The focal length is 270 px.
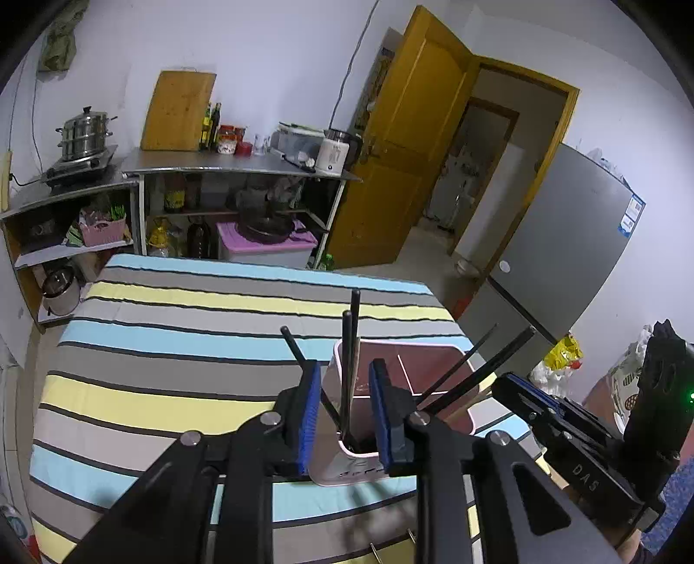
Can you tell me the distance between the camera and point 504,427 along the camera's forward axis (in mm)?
353

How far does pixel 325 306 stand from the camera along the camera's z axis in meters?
0.481

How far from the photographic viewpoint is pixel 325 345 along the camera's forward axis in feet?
1.301

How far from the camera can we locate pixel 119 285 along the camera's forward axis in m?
0.337

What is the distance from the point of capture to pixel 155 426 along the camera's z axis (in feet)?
0.697

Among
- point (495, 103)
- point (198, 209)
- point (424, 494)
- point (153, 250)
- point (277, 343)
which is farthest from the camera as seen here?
point (495, 103)

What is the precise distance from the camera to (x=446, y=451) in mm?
61

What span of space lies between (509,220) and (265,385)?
2.930m

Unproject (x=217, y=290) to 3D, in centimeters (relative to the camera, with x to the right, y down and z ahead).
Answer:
(-21.5, -1.3, 42.3)

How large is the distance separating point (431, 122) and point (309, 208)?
103.1 centimetres

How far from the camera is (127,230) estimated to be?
0.806 meters

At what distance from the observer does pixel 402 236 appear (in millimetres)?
2181

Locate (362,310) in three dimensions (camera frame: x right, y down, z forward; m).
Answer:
(0.036, 0.024, 0.508)

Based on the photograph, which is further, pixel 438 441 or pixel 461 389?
pixel 461 389

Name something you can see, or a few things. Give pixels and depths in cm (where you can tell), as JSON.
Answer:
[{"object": "pink holder", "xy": [434, 360], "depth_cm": 27.4}, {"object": "striped tablecloth", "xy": [174, 347], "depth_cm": 29.7}, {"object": "black chopstick", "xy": [347, 373]}]

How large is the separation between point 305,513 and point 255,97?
1.654m

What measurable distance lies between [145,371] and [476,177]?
4270mm

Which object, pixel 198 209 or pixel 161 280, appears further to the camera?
pixel 198 209
